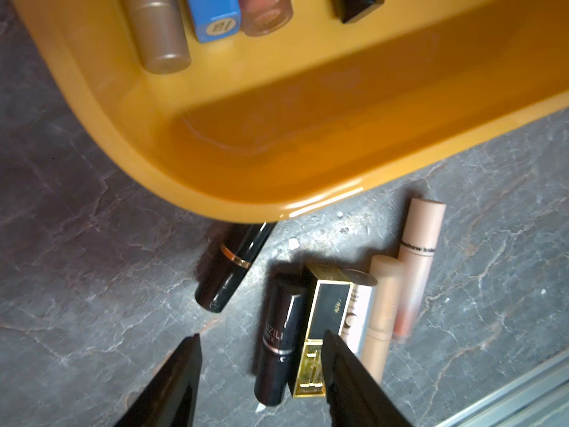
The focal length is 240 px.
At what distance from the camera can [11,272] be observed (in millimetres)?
108

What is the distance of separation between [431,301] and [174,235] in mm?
193

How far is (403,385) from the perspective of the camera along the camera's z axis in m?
0.210

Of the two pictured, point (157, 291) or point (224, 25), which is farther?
point (157, 291)

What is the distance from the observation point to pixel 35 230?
107 millimetres

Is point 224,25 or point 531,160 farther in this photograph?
point 531,160

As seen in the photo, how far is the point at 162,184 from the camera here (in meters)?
0.060

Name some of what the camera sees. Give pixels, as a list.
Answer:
- gold band [235, 258]

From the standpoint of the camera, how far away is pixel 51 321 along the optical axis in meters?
0.118

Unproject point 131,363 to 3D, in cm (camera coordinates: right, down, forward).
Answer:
(-9.3, 8.5, 13.7)

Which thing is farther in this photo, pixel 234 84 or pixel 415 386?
pixel 415 386

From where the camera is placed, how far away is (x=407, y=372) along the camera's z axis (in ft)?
0.681

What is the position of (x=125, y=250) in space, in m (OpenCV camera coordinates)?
(-0.086, 0.019, 0.122)

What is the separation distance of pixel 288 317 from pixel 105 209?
0.368 ft

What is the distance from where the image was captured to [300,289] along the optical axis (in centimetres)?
13.8

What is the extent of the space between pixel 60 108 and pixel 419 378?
29.9 cm

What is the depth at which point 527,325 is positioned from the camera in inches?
9.33

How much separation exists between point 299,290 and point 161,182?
100 millimetres
